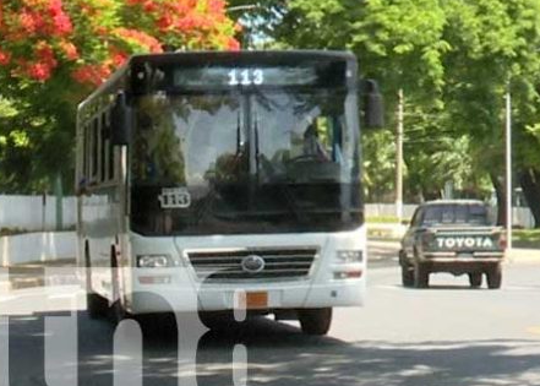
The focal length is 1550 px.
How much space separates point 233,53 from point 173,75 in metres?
0.77

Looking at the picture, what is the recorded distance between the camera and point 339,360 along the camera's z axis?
15478 mm

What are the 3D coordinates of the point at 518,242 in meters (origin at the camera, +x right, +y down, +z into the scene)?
(10.57, 2.09, 66.25)

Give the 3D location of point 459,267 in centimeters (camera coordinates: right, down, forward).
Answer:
(382, 151, 3133)

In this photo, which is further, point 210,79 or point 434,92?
point 434,92

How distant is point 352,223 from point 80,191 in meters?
7.43

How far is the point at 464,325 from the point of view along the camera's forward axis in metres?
19.9

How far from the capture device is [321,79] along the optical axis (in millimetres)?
17114

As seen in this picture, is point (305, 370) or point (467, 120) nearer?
point (305, 370)

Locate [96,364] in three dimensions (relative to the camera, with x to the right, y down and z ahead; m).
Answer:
(-1.76, 1.74, 15.65)

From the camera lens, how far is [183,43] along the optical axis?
33289 millimetres

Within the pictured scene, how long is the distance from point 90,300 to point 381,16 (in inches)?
764

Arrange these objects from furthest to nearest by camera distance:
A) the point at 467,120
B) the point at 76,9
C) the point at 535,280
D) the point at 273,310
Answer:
the point at 467,120
the point at 535,280
the point at 76,9
the point at 273,310

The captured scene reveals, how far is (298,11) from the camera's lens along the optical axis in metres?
40.9

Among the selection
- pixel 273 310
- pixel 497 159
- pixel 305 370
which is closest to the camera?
pixel 305 370

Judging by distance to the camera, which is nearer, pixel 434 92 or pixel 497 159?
pixel 434 92

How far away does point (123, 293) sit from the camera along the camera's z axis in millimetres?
17312

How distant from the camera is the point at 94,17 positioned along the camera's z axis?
3133cm

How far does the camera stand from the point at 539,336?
18.1m

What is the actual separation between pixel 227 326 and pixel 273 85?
4.14m

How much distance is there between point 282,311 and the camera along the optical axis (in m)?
19.7

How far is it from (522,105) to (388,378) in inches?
1722

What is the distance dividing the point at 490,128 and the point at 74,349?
29314 mm
